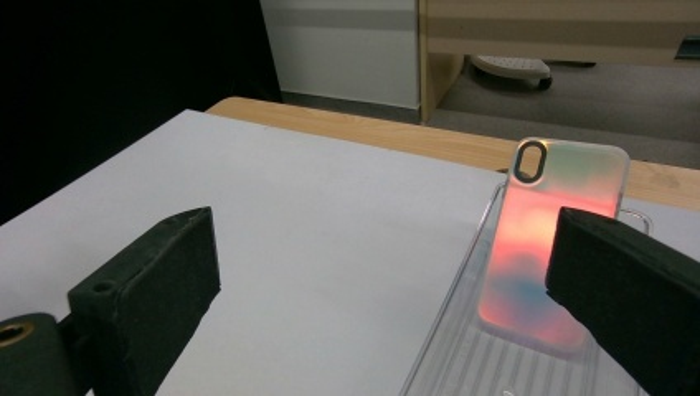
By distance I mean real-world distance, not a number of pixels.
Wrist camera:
Between the spot at pixel [142, 221] and the spot at pixel [301, 345], the distance is 26.8 cm.
The nearer to the camera, of the spot at pixel [585, 124] and the spot at pixel [167, 330], is the spot at pixel [167, 330].
The additional distance from the camera to the spot at pixel [142, 221], beyond the spot at pixel [301, 345], is 14.3 cm.
